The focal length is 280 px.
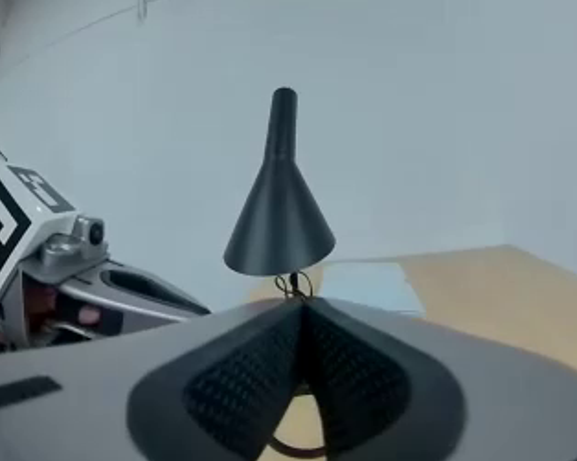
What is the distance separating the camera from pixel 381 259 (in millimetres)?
1092

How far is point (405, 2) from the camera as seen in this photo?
862 mm

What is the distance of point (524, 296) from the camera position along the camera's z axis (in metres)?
0.594

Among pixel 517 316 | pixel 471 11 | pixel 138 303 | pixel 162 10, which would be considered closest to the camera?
pixel 138 303

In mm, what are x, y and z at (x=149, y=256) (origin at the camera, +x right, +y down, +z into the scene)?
(-712, 151, 1395)

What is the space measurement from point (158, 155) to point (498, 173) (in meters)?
1.540

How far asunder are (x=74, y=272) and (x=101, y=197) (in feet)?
4.982

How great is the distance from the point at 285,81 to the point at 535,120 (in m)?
1.104

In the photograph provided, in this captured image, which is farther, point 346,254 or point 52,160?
point 52,160

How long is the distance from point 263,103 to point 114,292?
108.9cm

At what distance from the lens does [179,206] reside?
50.88 inches

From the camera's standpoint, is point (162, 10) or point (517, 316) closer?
point (517, 316)

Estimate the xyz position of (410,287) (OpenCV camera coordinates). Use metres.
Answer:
(0.304, 0.153, 0.676)

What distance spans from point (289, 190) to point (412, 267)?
0.759m

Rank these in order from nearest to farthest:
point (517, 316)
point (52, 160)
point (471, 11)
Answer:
1. point (517, 316)
2. point (471, 11)
3. point (52, 160)

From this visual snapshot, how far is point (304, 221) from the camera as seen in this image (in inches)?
13.30

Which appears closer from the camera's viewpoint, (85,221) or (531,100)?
(85,221)

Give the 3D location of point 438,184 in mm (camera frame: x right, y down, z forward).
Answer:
(597, -165, 1005)

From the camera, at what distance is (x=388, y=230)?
1.087 meters

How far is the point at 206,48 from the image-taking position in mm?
1102

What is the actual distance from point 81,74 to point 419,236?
2028mm

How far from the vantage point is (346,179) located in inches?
42.72

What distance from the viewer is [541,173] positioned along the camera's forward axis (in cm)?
89.0
